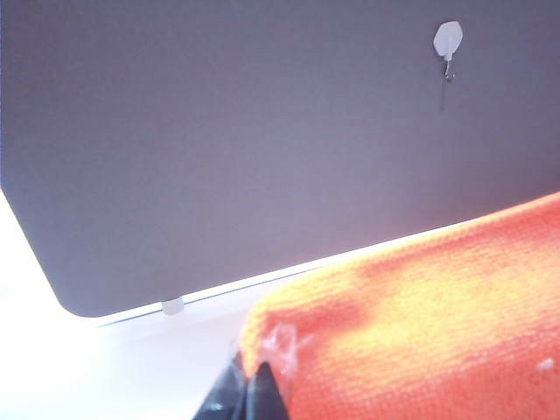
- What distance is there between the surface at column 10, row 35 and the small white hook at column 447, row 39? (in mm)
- Approximately 365mm.
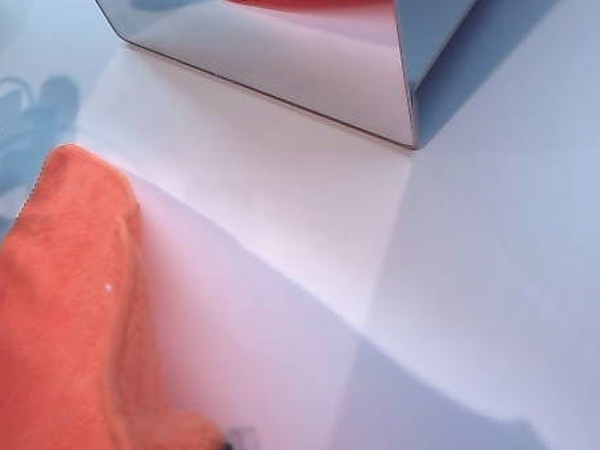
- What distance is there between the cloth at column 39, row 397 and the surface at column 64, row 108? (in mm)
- Approximately 167mm.
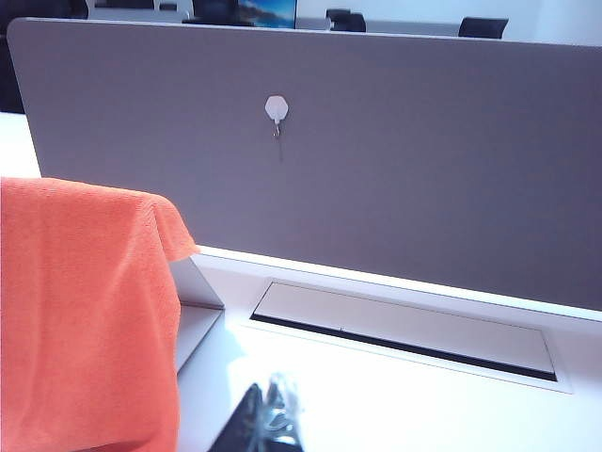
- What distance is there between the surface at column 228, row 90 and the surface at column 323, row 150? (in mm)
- Approximately 148mm.
